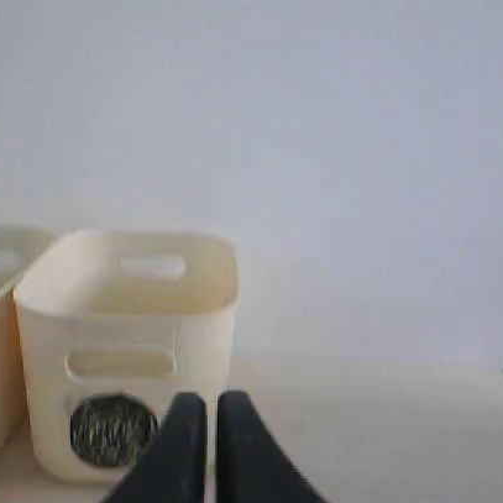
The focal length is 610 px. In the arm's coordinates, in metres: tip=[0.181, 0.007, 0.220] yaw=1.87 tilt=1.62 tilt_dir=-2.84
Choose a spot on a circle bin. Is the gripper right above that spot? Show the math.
Circle bin: pixel (127, 345)
Going straight down, the gripper lands: below the image
Offset right in the image ≈ -0.060 m
Offset up in the image ≈ 0.296 m
Image right, in the arm's axes = (cos(yaw), sin(yaw)) = (cos(1.87), sin(1.87)) = (-0.295, 0.956)
Image up, in the arm's axes = (-sin(yaw), cos(yaw)) = (-0.956, -0.295)
Move = offset right * image right + offset up * image up = -0.060 * (-0.295, 0.956) + 0.296 * (-0.956, -0.295) = (-0.265, -0.145) m
Goal = tip + move = (0.181, 0.007) + (-0.265, -0.145) = (-0.084, -0.138) m
Length of the move = sqrt((-0.265)^2 + (-0.145)^2) = 0.302 m
Lined up (within 0.02 m)? 0.302 >= 0.02, so no
